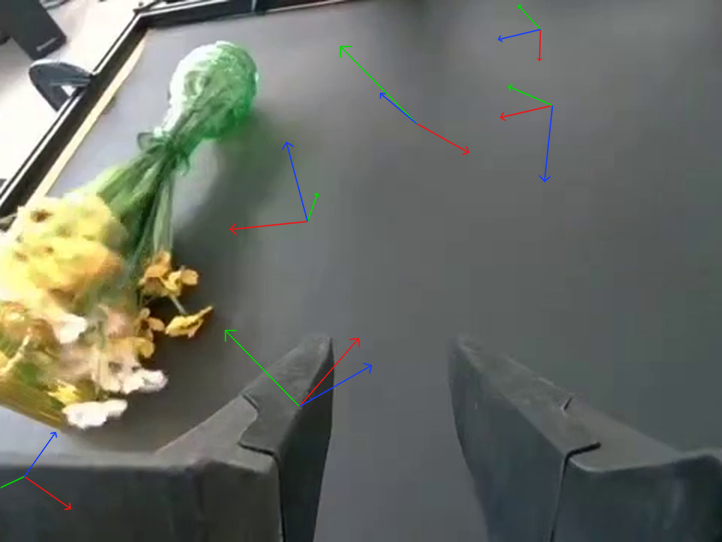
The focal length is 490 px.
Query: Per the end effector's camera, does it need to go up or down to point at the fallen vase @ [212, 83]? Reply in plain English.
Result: The gripper, to aim squarely at the fallen vase @ [212, 83], must move in the image up.
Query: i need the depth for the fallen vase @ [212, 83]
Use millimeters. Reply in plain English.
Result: The range from the camera to the fallen vase @ [212, 83] is 427 mm.
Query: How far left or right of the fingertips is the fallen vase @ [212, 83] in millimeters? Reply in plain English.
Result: In the left-right direction, the fallen vase @ [212, 83] is displaced from the claw by 134 mm left.
